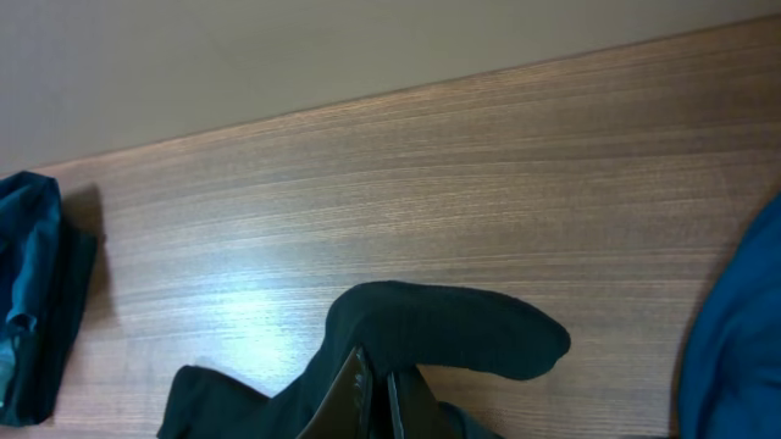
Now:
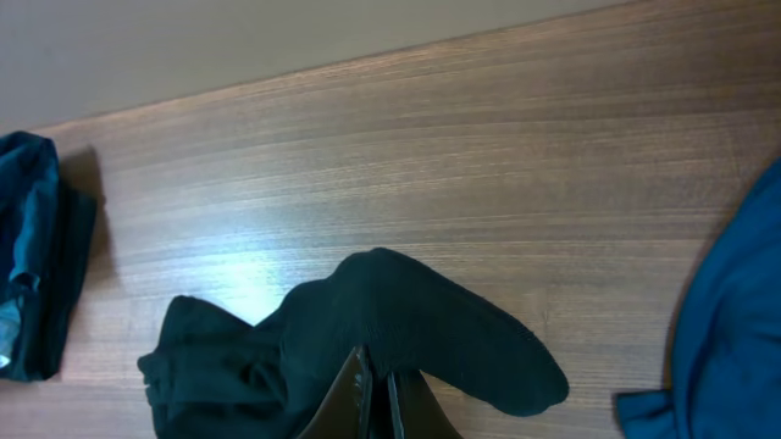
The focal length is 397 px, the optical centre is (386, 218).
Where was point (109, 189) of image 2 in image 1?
[110, 227]
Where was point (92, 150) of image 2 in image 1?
[95, 188]
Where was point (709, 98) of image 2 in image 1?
[701, 138]
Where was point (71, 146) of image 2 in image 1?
[74, 185]
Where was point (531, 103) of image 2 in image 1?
[527, 143]
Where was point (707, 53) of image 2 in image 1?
[696, 94]
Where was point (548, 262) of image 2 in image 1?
[548, 303]
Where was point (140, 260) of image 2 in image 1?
[139, 299]
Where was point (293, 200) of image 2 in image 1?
[292, 239]
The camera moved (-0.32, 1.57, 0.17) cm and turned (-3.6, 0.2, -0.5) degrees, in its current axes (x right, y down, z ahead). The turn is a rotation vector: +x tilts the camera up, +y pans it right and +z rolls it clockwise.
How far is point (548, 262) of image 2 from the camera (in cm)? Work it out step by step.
Same point in image 1: (548, 303)
Lens distortion: small
Corrected for the turn = (548, 303) rotated by (3.6, -0.2, 0.5) degrees = (544, 279)
Shift in y = 279 − 262 = 17 px
Pixels from centre = 279 − 218 = 61 px
Depth = (focal length × move down − pixels from centre × move ahead) ÷ shift = (397 × 1.57 − 61 × 0.17) ÷ 17 = (623.29 − 10.37) ÷ 17 = 612.92 ÷ 17 = 36.1 cm
